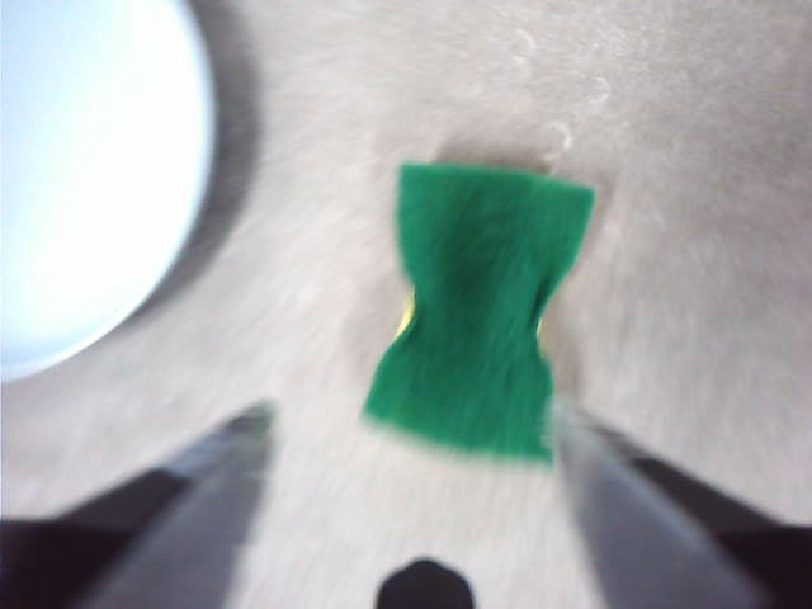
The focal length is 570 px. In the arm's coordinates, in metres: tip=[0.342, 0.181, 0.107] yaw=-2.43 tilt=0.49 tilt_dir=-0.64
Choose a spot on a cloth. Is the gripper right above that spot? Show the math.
Cloth: at (478, 312)
Spot straight below the gripper: (434, 398)
Gap right in the picture ~ 0.015 m
Gap up in the picture ~ 0.029 m
Picture right, in the arm's axes = (cos(yaw), sin(yaw)) = (cos(-2.43), sin(-2.43)) = (-0.757, -0.653)
Picture up, in the arm's axes = (-sin(yaw), cos(yaw)) = (0.653, -0.757)
Move = gap right * picture right + gap up * picture up = 0.015 * (-0.757, -0.653) + 0.029 * (0.653, -0.757) = (0.008, -0.032) m
Goal = tip + move = (0.342, 0.181) + (0.008, -0.032) = (0.350, 0.149) m
Distance to move = sqrt(0.008**2 + (-0.032)**2) = 0.033 m
Lined up (within 0.02 m)? 0.033 >= 0.02, so no
